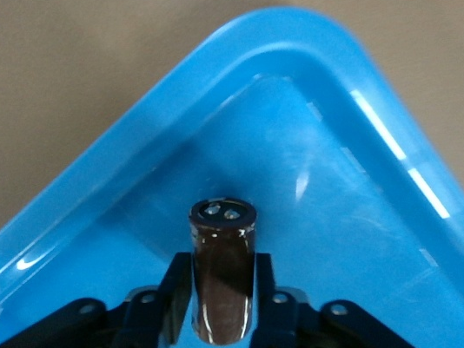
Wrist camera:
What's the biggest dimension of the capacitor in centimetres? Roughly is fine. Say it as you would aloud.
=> six centimetres
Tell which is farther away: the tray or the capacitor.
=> the capacitor
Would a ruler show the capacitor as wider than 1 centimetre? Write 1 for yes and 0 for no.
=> 1
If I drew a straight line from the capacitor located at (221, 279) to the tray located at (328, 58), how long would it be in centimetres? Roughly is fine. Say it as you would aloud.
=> nine centimetres
